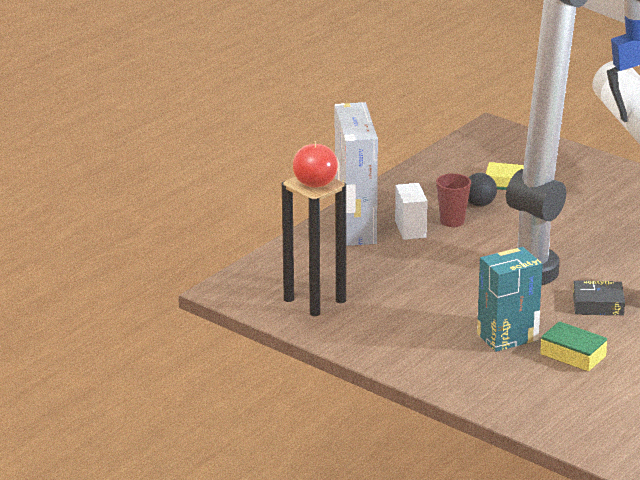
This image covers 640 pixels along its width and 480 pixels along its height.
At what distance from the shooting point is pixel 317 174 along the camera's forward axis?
3.549 meters

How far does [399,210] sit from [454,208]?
10.6cm

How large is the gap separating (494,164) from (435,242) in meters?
0.294

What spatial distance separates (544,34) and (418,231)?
52.0 cm

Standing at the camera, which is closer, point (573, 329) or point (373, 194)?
point (573, 329)

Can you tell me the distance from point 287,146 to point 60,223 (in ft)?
2.569

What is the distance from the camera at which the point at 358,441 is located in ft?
15.702

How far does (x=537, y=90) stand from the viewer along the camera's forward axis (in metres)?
3.618

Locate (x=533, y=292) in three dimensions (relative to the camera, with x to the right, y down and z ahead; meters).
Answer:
(0.369, 0.091, 3.541)

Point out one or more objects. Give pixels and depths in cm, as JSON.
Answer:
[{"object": "box", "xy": [598, 298], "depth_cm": 366.4}]

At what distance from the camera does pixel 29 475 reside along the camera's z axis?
4.676 metres

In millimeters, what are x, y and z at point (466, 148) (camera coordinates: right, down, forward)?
(304, -190, 4248)

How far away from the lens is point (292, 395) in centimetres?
495.6

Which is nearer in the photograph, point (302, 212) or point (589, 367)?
point (589, 367)

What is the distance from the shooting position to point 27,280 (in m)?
5.441

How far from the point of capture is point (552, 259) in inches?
148.62

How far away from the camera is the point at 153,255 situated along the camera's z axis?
5.553 meters

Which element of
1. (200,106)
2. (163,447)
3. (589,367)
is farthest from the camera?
(200,106)
